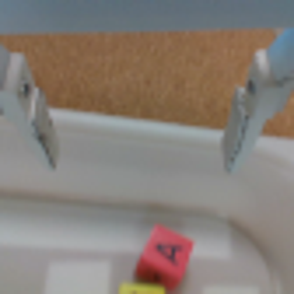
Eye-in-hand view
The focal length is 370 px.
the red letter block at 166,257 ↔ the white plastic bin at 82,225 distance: 3.3 inches
